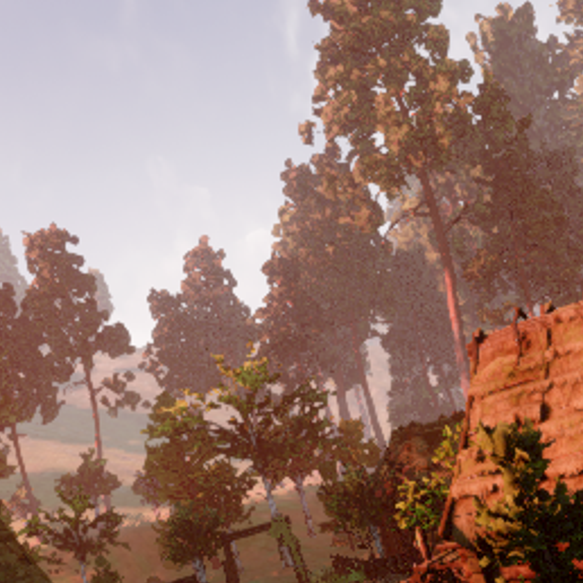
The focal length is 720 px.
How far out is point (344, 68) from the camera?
75175mm

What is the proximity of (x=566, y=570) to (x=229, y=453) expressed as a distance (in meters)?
33.3

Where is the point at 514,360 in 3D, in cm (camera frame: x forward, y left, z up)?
(1914, -578, -195)

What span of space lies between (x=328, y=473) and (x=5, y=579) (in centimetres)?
2644

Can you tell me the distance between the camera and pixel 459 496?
16.9 meters

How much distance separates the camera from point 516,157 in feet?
234

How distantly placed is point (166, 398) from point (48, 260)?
2387cm

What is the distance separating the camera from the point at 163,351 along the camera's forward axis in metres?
77.1

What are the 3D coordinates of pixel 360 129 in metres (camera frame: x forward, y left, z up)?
(76.14, -6.61, 15.11)

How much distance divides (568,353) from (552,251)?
52665 mm

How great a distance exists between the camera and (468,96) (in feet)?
224

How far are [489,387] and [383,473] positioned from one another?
14603 millimetres

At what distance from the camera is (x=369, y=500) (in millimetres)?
32436

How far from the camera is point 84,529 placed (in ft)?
137

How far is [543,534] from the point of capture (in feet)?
41.3

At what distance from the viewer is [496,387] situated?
19.1m

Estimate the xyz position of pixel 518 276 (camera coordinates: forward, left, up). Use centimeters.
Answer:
(7168, -2158, 72)
